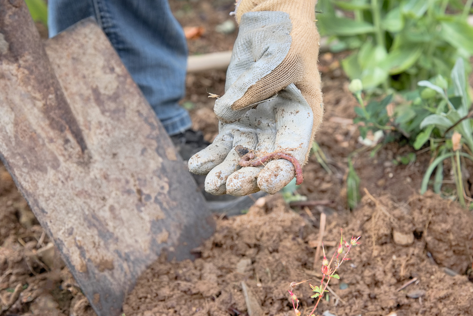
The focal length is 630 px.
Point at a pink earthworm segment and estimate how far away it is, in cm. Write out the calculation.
Position in the image: (272, 156)
Endpoints: (242, 156), (301, 168)
Size in pixels = √((301 − 242)² + (168 − 156)²) = 60 px
Actual size ≈ 6.5 cm
Distance from the camera = focal length × actual size ÷ size in pixels = 630 × 6.5 ÷ 60 = 68.2 cm
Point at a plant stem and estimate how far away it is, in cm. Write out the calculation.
Position in the image: (459, 180)
Endpoints: (457, 150), (462, 206)
Size in pixels = √((462 − 457)² + (206 − 150)²) = 56 px
Actual size ≈ 7.6 cm
Distance from the camera = focal length × actual size ÷ size in pixels = 630 × 7.6 ÷ 56 = 85.5 cm
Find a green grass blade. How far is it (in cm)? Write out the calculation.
Position in the image: (432, 170)
Endpoints: (420, 193), (449, 152)
Size in pixels = √((449 − 420)² + (193 − 152)²) = 50 px
Actual size ≈ 7.0 cm
Distance from the camera = focal length × actual size ÷ size in pixels = 630 × 7.0 ÷ 50 = 88.2 cm
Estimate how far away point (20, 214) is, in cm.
97.8
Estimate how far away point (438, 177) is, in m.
0.90
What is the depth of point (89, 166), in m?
0.85
